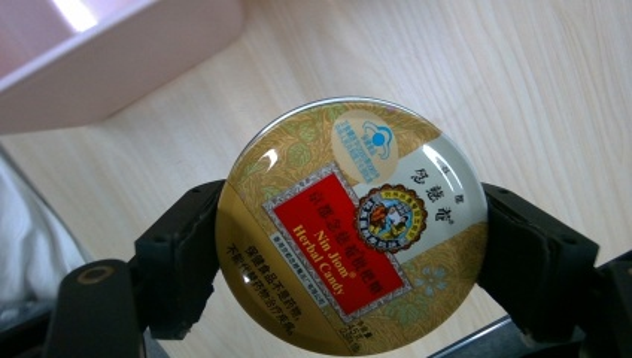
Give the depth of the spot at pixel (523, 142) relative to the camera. Maybe 0.267 m.
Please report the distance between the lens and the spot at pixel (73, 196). About 0.243 m from the camera.
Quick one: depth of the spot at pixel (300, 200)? 0.068 m from the camera.
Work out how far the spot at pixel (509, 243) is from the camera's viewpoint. The spot at pixel (509, 243) sits about 0.069 m away.
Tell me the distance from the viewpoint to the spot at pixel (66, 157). Approximately 0.236 m.
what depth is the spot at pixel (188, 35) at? Looks like 0.159 m.
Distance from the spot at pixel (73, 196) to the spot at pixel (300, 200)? It's about 0.250 m.
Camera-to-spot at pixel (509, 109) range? Approximately 0.259 m.
